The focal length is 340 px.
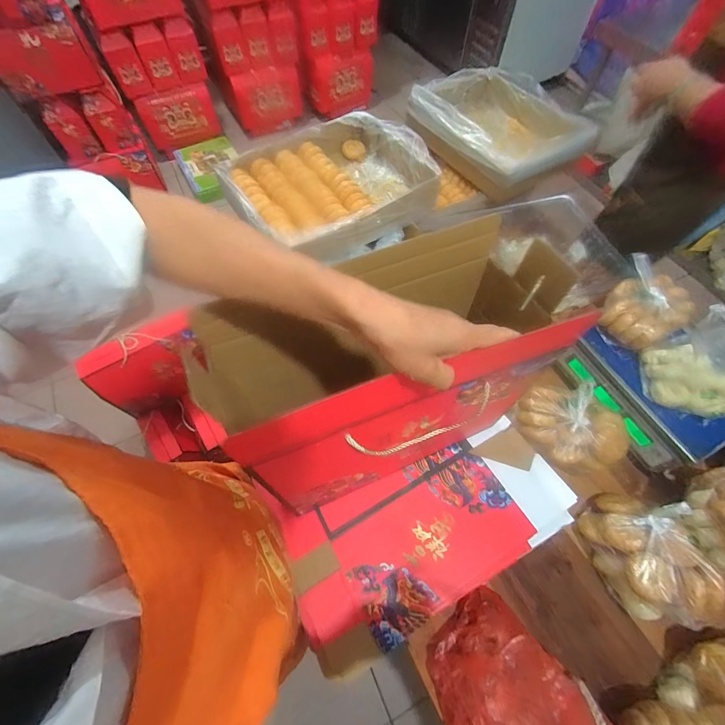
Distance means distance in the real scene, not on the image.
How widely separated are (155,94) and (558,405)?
104.77 inches

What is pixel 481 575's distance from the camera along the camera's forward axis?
0.475 meters

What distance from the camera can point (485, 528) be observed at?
1.625ft

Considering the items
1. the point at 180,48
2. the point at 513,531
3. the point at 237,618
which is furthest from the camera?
the point at 180,48

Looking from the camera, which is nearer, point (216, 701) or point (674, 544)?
point (216, 701)

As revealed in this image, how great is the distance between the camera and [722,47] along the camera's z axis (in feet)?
2.456

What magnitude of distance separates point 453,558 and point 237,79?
2850 mm

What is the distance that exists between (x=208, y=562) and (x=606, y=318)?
0.812 metres

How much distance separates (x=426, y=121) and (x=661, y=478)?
110.6 cm

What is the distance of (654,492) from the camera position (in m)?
0.719

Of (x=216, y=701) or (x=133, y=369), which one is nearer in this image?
(x=216, y=701)

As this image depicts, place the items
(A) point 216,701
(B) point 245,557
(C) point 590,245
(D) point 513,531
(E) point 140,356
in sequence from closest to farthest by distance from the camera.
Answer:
(A) point 216,701, (B) point 245,557, (D) point 513,531, (C) point 590,245, (E) point 140,356

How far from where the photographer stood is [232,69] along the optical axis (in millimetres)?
2162

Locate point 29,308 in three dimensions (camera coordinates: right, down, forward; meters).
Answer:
(-0.184, -0.030, 0.187)

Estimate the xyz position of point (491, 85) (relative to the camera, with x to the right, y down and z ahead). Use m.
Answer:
(0.443, -0.950, 1.166)

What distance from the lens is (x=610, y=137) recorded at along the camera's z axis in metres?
1.954

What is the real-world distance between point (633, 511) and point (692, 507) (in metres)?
0.086

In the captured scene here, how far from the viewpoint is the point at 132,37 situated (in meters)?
1.806

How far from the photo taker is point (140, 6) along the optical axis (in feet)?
5.522

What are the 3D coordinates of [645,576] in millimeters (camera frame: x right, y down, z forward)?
(445, 337, 533)

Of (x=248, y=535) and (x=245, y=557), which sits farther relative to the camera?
(x=248, y=535)

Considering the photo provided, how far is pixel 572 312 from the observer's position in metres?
0.896

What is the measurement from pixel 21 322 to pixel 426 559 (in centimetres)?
49.6
